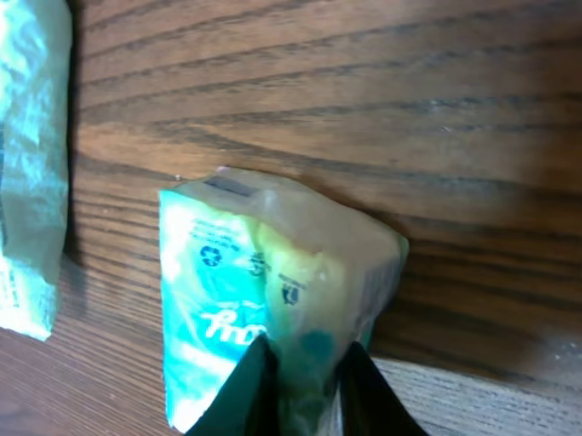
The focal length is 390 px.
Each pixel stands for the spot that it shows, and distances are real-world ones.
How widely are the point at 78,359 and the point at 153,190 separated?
0.11 meters

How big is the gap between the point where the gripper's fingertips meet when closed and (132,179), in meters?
0.08

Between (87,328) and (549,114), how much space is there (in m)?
0.18

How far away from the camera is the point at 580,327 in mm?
72

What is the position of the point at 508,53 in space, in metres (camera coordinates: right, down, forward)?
(0.037, -0.028, 0.064)

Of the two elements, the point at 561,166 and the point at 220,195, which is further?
the point at 220,195

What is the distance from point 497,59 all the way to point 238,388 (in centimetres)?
7.3

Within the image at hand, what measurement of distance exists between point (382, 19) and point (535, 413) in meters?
0.09

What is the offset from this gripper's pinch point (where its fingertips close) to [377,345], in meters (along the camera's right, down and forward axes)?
(0.015, -0.002, 0.003)

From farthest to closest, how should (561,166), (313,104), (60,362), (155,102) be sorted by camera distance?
(60,362)
(155,102)
(313,104)
(561,166)

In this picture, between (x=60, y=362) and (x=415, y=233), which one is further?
(x=60, y=362)

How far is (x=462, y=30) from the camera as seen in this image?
67mm

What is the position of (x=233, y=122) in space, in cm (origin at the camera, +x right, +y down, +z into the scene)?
(-1.4, -2.3, 9.8)

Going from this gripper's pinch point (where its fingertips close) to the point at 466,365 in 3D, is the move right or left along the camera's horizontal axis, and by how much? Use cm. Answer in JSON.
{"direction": "right", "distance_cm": 3.3}

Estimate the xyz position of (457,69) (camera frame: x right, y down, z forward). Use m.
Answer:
(0.030, -0.027, 0.069)

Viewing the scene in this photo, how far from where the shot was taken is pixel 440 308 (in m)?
0.09

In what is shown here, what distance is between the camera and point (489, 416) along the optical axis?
0.09 m

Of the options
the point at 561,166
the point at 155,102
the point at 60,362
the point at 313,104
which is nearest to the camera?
the point at 561,166

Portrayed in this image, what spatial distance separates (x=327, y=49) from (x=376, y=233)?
4.0 centimetres

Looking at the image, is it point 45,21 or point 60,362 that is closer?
point 45,21

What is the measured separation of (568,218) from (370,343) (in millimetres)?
53

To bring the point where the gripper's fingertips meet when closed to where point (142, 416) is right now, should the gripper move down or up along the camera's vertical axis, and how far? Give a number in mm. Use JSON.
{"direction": "down", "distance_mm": 49}

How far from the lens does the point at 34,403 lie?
0.23 meters

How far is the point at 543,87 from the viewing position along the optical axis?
0.207ft

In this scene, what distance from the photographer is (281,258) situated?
0.255 feet

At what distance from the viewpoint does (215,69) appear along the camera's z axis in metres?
0.10

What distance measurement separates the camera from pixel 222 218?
8.6 cm
